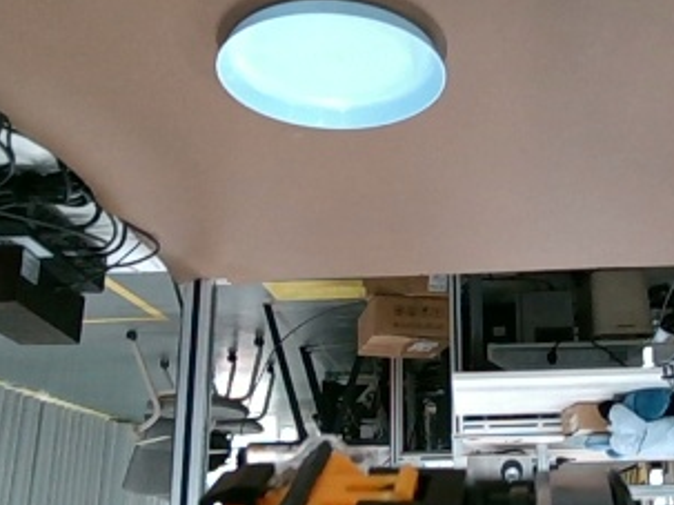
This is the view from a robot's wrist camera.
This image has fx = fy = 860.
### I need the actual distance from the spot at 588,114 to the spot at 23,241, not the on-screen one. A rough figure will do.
0.70 metres

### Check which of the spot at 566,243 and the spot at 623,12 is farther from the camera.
The spot at 566,243

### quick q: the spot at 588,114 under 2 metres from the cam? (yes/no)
Yes

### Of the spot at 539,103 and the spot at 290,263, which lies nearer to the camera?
The spot at 539,103

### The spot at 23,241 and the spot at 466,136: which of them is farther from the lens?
The spot at 23,241

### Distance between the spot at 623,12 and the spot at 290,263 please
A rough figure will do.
0.74 metres

